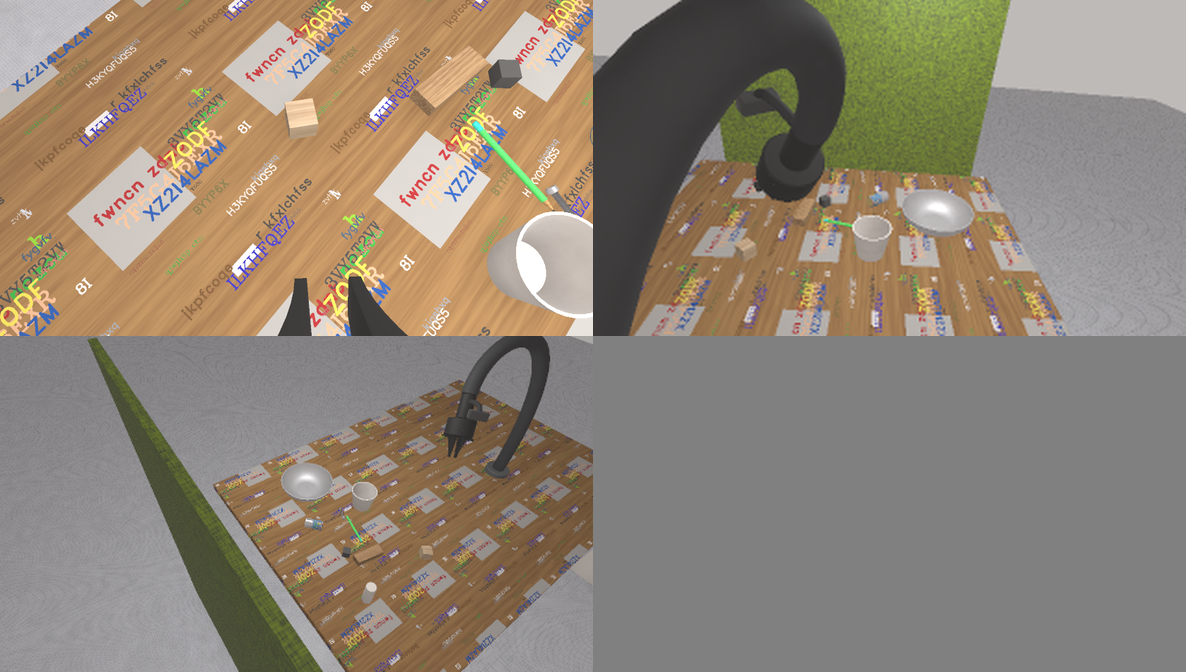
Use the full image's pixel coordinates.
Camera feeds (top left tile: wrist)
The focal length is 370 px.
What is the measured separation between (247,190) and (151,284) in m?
0.139

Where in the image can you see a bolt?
(559, 199)

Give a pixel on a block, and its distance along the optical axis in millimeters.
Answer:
(448, 80), 445 millimeters

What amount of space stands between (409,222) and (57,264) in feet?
1.244

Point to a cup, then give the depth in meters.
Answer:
(549,264), 0.392 meters

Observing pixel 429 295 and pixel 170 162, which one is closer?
pixel 429 295

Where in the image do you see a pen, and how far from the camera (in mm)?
(511,165), 430 mm

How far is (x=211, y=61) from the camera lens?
1.545 ft

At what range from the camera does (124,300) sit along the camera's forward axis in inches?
14.94

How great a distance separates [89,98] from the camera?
1.477 feet

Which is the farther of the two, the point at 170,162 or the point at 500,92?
the point at 500,92

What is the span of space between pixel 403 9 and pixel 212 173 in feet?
1.105

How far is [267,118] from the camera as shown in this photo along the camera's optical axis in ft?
1.470

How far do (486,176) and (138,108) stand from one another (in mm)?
418

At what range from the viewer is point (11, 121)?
43.9 cm

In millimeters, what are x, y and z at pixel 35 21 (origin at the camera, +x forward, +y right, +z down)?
(1300, -911, -510)

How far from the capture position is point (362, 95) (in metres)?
0.461

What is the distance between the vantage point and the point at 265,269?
39.3 cm

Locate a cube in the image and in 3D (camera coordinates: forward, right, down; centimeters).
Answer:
(301, 118), at (41.4, 0.5, -5.5)

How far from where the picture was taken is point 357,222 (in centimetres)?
41.1

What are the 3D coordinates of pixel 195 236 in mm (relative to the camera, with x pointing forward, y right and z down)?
(402, -109, 73)

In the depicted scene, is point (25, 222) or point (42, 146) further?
point (42, 146)
